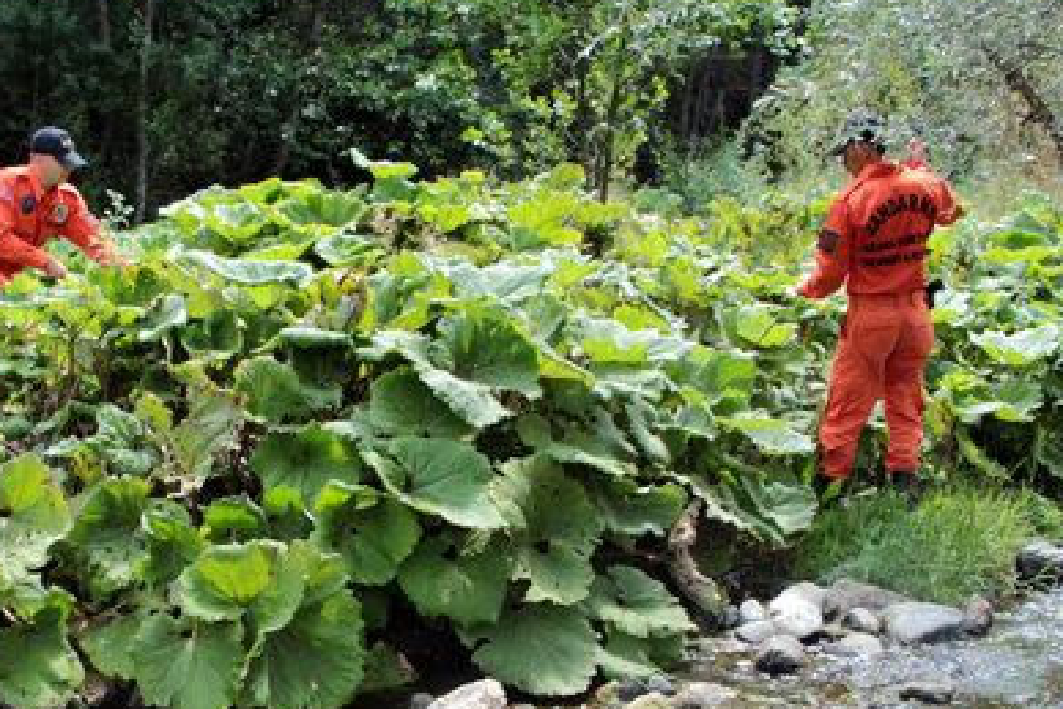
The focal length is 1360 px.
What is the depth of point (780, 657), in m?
4.38
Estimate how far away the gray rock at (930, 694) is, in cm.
410.2
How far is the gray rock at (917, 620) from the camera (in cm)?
465.2
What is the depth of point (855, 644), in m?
4.52
